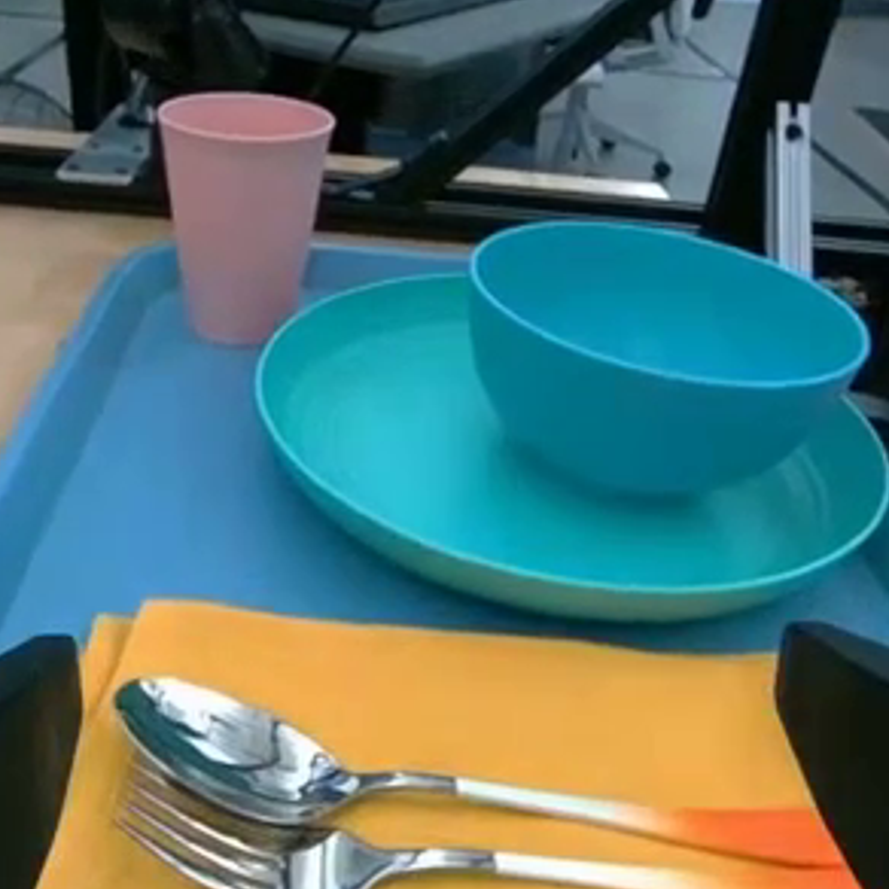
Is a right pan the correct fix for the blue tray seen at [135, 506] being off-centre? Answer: no
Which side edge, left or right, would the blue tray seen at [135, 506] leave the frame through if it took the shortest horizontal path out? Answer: left
